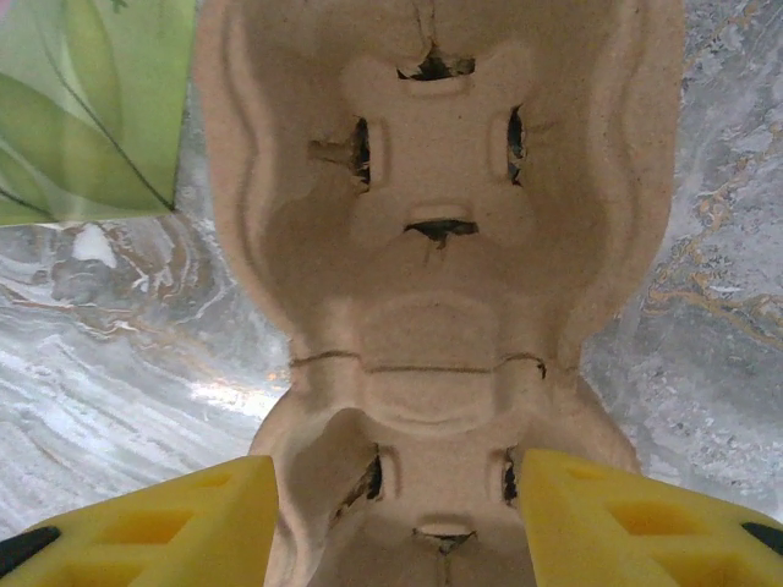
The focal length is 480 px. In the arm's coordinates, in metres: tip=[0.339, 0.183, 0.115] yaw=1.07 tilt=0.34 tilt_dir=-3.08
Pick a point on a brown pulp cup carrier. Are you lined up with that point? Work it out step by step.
Brown pulp cup carrier: at (442, 174)
Going straight down, the gripper lands at: (417, 420)
Error right in the image: about 0.002 m
Error up in the image: about 0.063 m
Image right, in the arm's axes = (cos(yaw), sin(yaw)) = (cos(1.07), sin(1.07)) = (0.480, 0.877)
Image up, in the arm's axes = (-sin(yaw), cos(yaw)) = (-0.877, 0.480)
Move = error right * image right + error up * image up = 0.002 * (0.480, 0.877) + 0.063 * (-0.877, 0.480) = (-0.054, 0.032) m
New position = tip + move = (0.339, 0.183) + (-0.054, 0.032) = (0.285, 0.215) m
Length of the move = sqrt((-0.054)^2 + 0.032^2) = 0.063 m
Lined up (within 0.02 m)? 0.063 >= 0.02, so no
